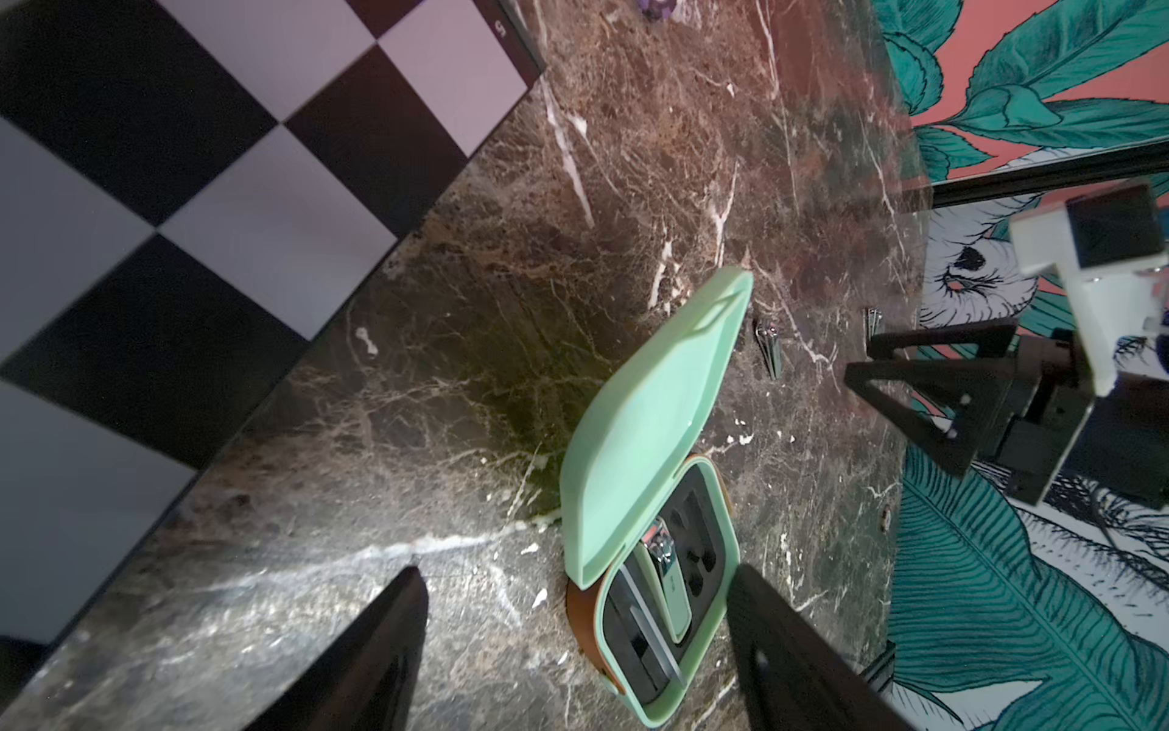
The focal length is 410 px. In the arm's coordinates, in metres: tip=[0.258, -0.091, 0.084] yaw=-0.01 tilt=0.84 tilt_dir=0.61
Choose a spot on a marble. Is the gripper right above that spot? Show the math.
Marble: pixel (708, 141)
Spot straight below the gripper: (443, 502)
Error right in the image ≈ 0.166 m
Error up in the image ≈ 0.170 m
Image right, in the arm's axes = (cos(yaw), sin(yaw)) = (cos(-0.01), sin(-0.01)) = (1.000, -0.010)
Image up, in the arm's axes = (-sin(yaw), cos(yaw)) = (0.010, 1.000)
Move = error right × image right + error up × image up = 0.166 × (1.000, -0.010) + 0.170 × (0.010, 1.000) = (0.168, 0.168) m
Target = tip + move = (0.258, -0.091) + (0.168, 0.168) = (0.426, 0.077) m
Length of the move = √(0.168² + 0.168²) = 0.238 m
Lined up (within 0.02 m)? 0.238 ≥ 0.02, so no
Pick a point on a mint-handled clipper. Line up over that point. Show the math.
Mint-handled clipper: pixel (655, 552)
Spot straight below the gripper: (443, 502)
Error right in the image ≈ 0.099 m
Error up in the image ≈ -0.041 m
Image right, in the arm's axes = (cos(yaw), sin(yaw)) = (cos(-0.01), sin(-0.01)) = (1.000, -0.010)
Image up, in the arm's axes = (-sin(yaw), cos(yaw)) = (0.010, 1.000)
Move = error right × image right + error up × image up = 0.099 × (1.000, -0.010) + (-0.041) × (0.010, 1.000) = (0.099, -0.042) m
Target = tip + move = (0.258, -0.091) + (0.099, -0.042) = (0.357, -0.133) m
Length of the move = √(0.099² + (-0.042)²) = 0.108 m
Lined up to begin with (within 0.02 m)? 0.108 ≥ 0.02, so no
